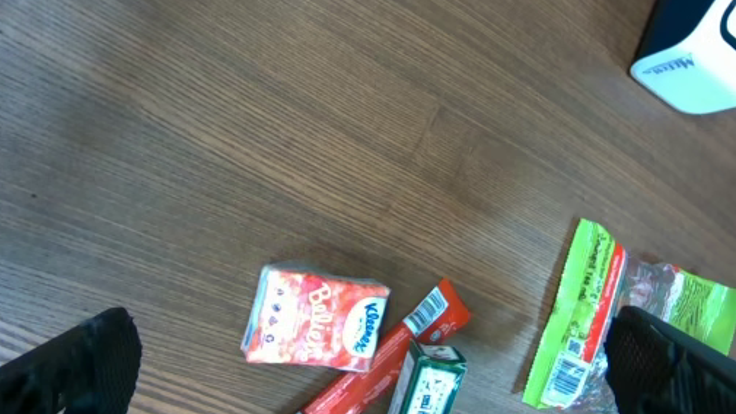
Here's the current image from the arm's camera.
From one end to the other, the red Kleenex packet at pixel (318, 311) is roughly 2.8 inches.
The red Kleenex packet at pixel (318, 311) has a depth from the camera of 10.2 inches.
